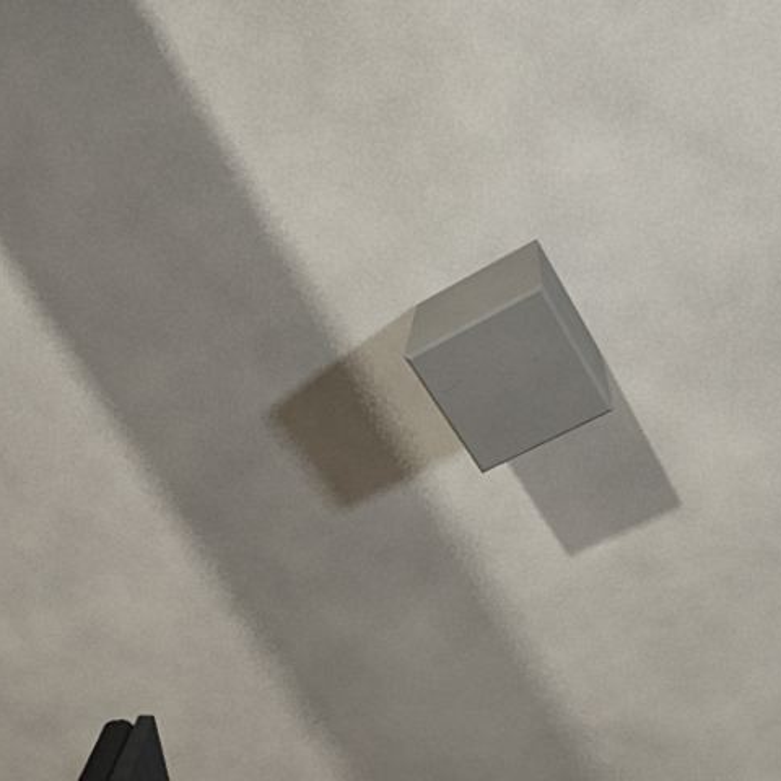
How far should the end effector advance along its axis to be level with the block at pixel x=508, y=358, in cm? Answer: 10.0
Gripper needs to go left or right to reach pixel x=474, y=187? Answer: left
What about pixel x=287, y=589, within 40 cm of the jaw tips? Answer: yep
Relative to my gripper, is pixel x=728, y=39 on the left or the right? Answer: right
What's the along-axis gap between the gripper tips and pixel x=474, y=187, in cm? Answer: 13.5
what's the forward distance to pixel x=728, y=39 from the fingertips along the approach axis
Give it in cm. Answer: 13.3
